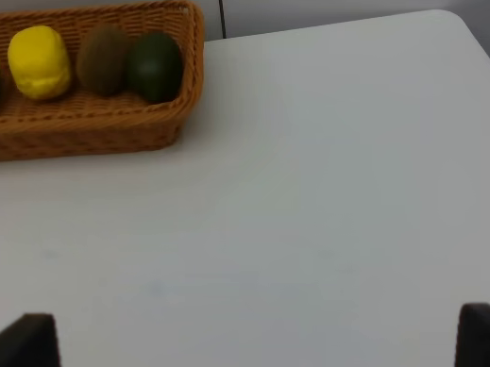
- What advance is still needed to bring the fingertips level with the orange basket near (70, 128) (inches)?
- 14.8 inches
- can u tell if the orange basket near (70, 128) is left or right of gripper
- left
